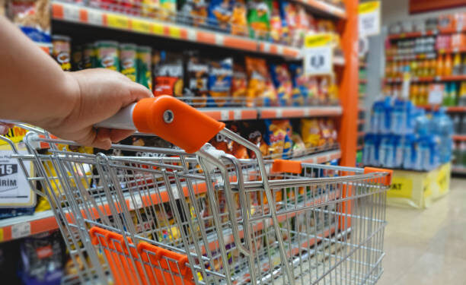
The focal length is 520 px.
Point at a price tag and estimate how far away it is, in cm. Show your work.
Location: (318, 55)
Endpoints: (317, 74), (320, 33)
Size in pixels = sqrt((320 - 317)^2 + (74 - 33)^2) = 41 px
True size: about 24.2 cm
Depth = focal length * true size / size in pixels = 520 * 24.2 / 41 = 306.9 cm
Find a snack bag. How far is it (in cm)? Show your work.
Location: (197, 78)
Endpoints: (193, 52), (201, 106)
Size in pixels = sqrt((201 - 193)^2 + (106 - 52)^2) = 55 px
True size: about 27.0 cm
Depth = focal length * true size / size in pixels = 520 * 27.0 / 55 = 255.3 cm
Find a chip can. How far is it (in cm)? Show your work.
Location: (144, 66)
Endpoints: (143, 45), (146, 87)
Size in pixels = sqrt((146 - 143)^2 + (87 - 45)^2) = 42 px
True size: about 18.3 cm
Depth = focal length * true size / size in pixels = 520 * 18.3 / 42 = 226.6 cm
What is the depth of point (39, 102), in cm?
122.9
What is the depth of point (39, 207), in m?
1.973
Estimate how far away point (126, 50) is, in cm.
226.3
